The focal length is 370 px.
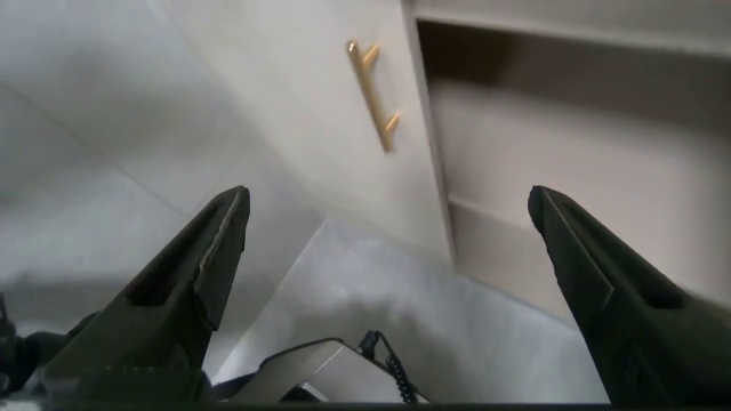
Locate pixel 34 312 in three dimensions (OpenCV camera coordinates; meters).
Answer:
(-0.513, 0.166, 0.583)

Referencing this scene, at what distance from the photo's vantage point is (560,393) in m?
0.779

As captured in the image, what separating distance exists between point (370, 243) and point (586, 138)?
0.626 metres

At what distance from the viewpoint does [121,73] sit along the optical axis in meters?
0.454

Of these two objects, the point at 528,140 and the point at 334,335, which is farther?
the point at 334,335

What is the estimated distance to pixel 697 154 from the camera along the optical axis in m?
0.480

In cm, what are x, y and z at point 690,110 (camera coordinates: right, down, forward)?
(45.0, -13.2, 50.6)

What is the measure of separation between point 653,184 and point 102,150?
0.714 metres

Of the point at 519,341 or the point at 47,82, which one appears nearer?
the point at 47,82

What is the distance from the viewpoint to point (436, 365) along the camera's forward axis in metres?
0.869

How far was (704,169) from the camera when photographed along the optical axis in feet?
1.540

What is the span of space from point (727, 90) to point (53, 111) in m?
0.857

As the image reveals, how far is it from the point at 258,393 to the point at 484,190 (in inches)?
22.29

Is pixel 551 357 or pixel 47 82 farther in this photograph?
pixel 551 357

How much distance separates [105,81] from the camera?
44.6cm

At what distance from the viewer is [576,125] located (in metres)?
0.541

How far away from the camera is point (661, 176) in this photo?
0.478 meters

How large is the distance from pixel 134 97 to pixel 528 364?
888mm

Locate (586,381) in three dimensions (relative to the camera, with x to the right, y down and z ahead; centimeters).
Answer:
(46.9, 36.9, 77.5)

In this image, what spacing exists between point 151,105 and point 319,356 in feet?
1.679

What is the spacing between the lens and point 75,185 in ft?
1.577
